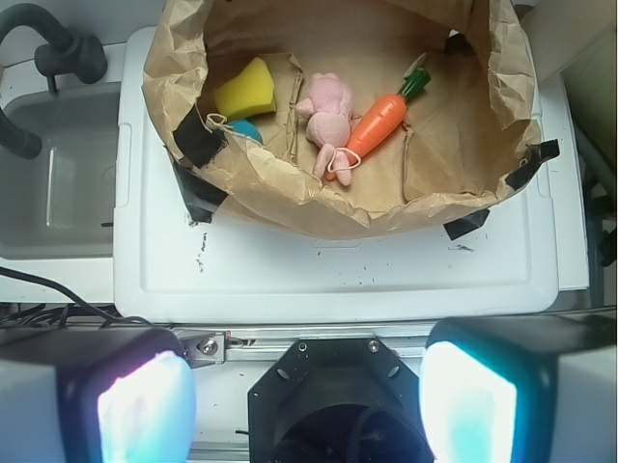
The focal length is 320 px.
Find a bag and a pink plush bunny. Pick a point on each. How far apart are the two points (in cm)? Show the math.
Bag: pixel (454, 159), depth ≈ 29.0 cm
Pink plush bunny: pixel (326, 105), depth ≈ 26.4 cm
Gap across the image ≈ 12.7 cm
Depth gap = 29.0 - 26.4 = 2.6 cm
Straight-line distance = sqrt(gap across the image^2 + depth gap^2) = sqrt(12.7^2 + 2.6^2) = 13.0 cm
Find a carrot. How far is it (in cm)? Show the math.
Position in the image: (384, 116)
Edge pixels: (350, 150), (427, 73)
Size in pixels = sqrt((427 - 350)^2 + (150 - 73)^2) = 109 px
Real size ≈ 9.7 cm
Distance from the camera = focal length * real size / size in pixels = 320 * 9.7 / 109 = 28.5 cm
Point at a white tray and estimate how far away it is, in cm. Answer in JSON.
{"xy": [226, 270], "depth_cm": 28.9}
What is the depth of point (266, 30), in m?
0.29
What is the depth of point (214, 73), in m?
0.30
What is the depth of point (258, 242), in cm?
29.1
